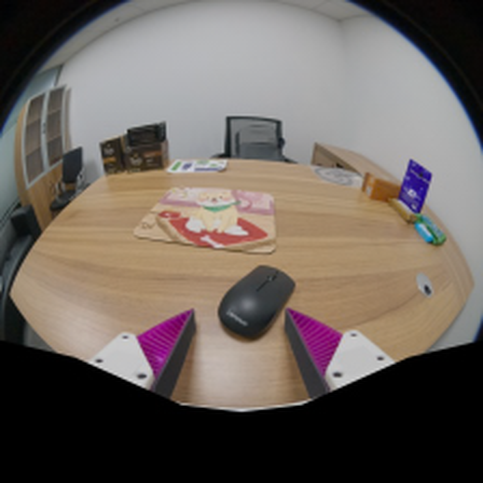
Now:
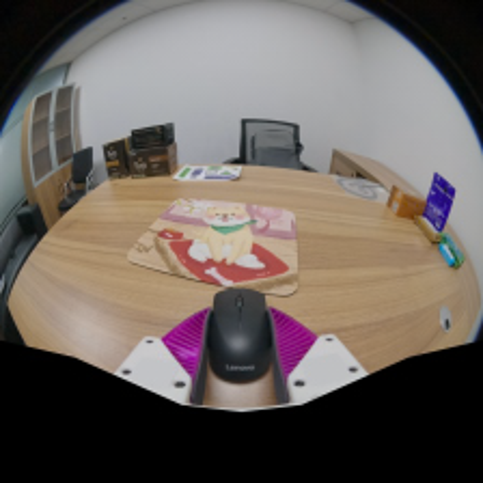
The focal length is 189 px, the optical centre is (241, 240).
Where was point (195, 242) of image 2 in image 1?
[190, 219]
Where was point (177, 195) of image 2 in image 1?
[171, 185]
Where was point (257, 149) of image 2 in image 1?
[241, 145]
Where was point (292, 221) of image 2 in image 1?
[270, 201]
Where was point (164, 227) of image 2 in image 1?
[164, 209]
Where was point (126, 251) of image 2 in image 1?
[131, 229]
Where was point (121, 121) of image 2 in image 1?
[112, 120]
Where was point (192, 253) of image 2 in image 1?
[189, 226]
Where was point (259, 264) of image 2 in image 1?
[244, 232]
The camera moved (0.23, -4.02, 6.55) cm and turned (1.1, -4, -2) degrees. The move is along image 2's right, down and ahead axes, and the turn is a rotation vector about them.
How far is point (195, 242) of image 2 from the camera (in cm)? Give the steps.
In image 1: (190, 219)
Lens distortion: small
Corrected for the turn = (190, 219) rotated by (-1.1, 4, 2) degrees = (205, 221)
Parallax in y = 221 - 242 = -21 px
Pixels from centre = 221 - 240 = -19 px
Depth = (focal length * move down - pixels from centre * move ahead) / parallax = (189 * (-4.02) - (-19) * 6.55) / (-21) = (-759.78 - (-124.45)) / (-21) = -635.33 / (-21) = 30.3 cm
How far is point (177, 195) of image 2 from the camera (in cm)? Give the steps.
In image 1: (171, 185)
Lens distortion: too large to triangulate
Depth by eye ~ 42.9 cm
